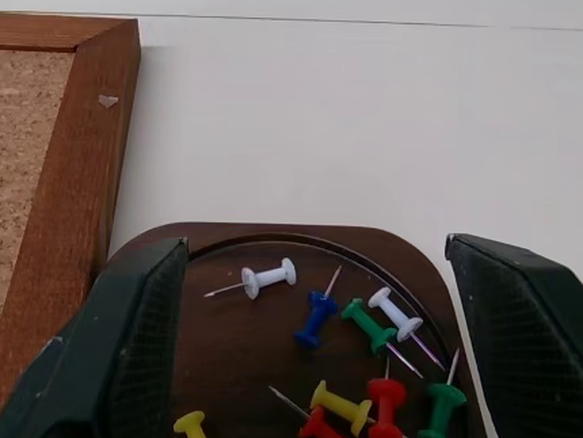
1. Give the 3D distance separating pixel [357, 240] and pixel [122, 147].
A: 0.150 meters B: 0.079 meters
B
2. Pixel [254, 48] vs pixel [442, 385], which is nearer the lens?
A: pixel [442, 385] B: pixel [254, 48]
A
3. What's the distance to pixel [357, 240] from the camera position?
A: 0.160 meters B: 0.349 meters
A
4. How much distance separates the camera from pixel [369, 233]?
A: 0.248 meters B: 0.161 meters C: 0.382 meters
B
